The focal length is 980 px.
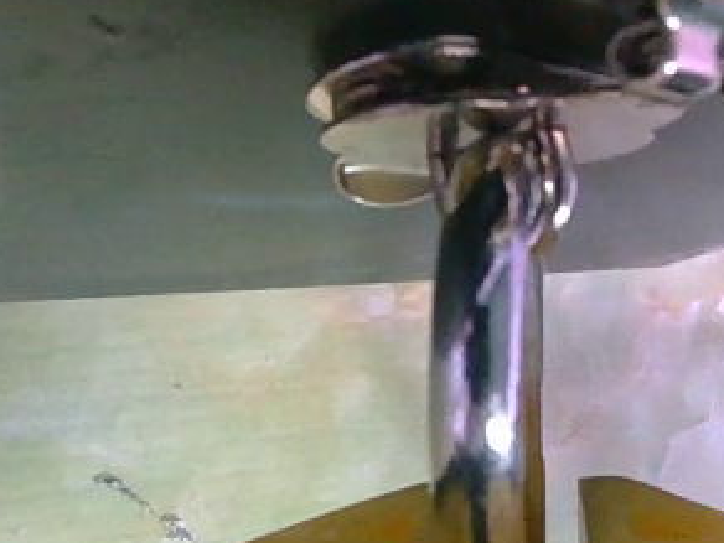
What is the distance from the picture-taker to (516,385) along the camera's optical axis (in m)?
0.061

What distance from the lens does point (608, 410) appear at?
0.678 ft

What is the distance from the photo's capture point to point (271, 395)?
150 mm

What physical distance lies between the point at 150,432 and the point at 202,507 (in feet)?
0.044

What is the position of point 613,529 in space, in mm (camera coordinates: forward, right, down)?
(79, 20, 21)

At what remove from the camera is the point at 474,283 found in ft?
0.198

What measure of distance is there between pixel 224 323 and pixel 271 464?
0.022 meters

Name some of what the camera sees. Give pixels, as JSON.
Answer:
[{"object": "box hasp", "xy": [529, 78]}]

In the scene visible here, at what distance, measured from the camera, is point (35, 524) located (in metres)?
0.127

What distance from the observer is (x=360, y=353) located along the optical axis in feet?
0.532

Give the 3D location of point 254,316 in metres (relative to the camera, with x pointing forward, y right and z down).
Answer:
(0.149, -0.015, 0.006)

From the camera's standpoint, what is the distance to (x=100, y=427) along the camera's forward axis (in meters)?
0.132

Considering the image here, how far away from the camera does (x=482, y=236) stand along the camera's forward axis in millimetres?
60
